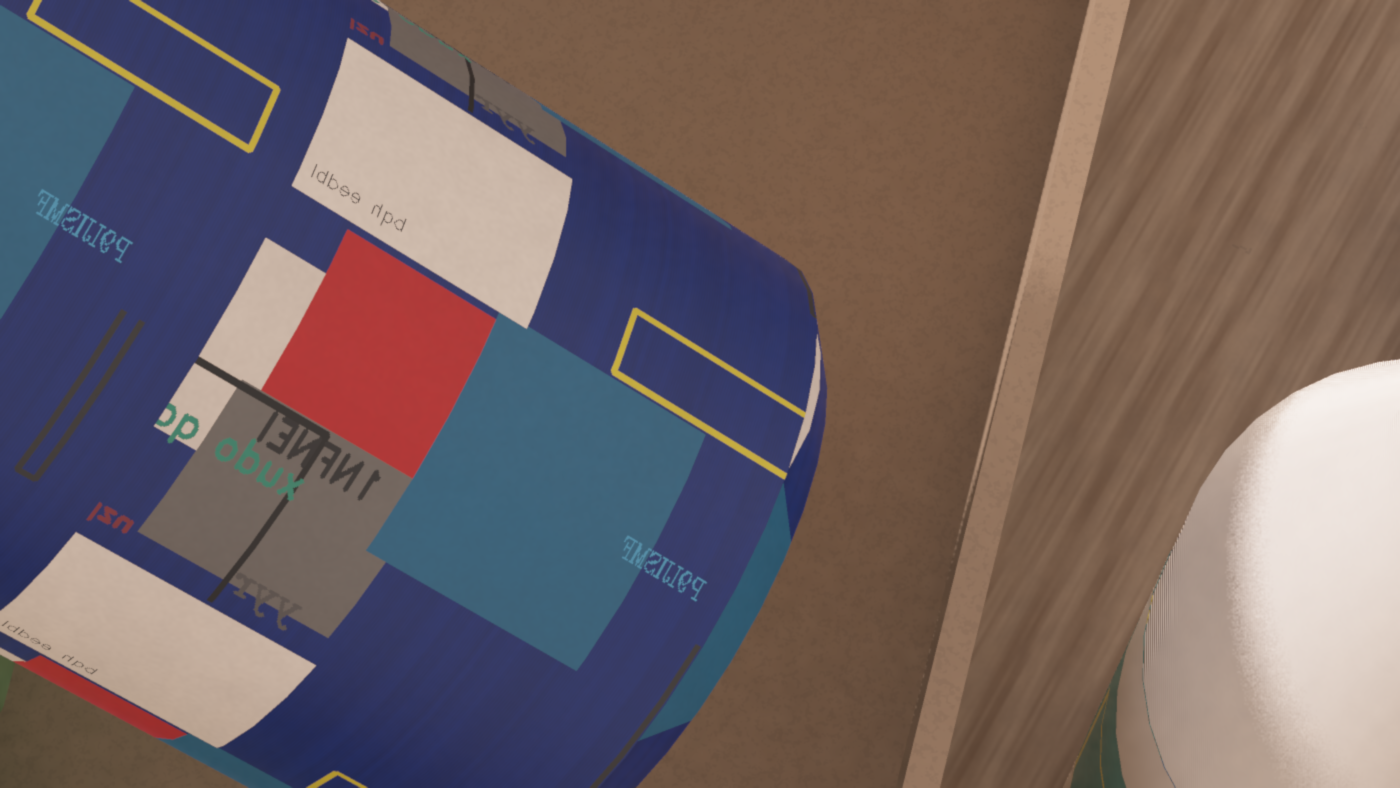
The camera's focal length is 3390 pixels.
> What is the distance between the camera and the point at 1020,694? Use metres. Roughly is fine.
0.50 m.
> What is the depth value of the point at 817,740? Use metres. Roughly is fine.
0.50 m.
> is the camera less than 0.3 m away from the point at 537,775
No.
